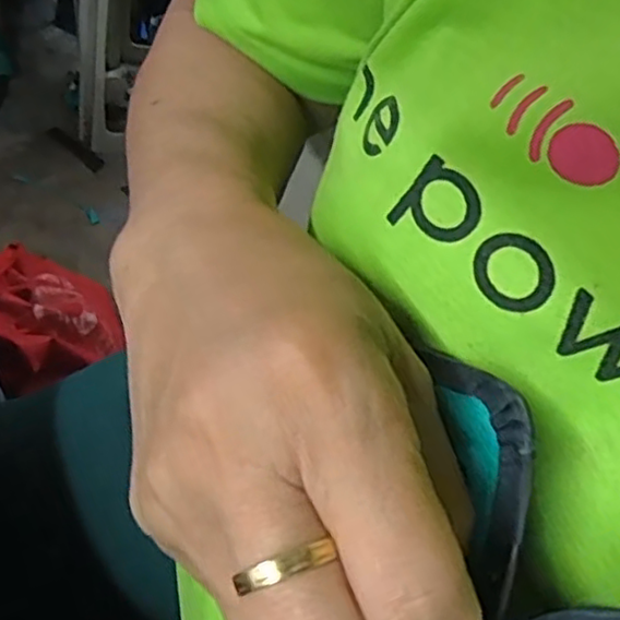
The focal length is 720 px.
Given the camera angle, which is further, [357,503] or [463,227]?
[463,227]

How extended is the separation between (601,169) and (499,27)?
4.7 cm

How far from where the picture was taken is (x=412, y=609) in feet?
0.424

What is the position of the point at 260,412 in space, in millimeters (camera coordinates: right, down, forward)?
(-10, 19, 137)

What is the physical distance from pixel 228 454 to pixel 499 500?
0.067 m

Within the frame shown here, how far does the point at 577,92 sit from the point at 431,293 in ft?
0.195

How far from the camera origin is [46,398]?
1.780ft

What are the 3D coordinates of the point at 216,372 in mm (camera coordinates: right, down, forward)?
(-19, 12, 144)

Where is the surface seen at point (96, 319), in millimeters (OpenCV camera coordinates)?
(-309, 14, 1014)

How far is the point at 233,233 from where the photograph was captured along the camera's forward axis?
0.620 feet

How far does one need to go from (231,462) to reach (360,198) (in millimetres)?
102

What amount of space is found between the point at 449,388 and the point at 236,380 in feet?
0.216

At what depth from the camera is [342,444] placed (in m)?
0.135

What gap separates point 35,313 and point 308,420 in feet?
2.863

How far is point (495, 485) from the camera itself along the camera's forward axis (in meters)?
0.171

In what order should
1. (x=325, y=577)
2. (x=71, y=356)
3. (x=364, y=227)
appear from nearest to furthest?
(x=325, y=577) < (x=364, y=227) < (x=71, y=356)

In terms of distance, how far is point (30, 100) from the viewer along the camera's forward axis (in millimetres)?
1516

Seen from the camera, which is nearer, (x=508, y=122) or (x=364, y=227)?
(x=508, y=122)

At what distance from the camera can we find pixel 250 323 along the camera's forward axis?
0.149m

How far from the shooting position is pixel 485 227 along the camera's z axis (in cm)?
18.8

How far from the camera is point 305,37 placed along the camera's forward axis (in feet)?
0.909

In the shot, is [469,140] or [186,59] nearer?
[469,140]

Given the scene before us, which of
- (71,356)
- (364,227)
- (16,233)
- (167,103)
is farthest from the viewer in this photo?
(16,233)
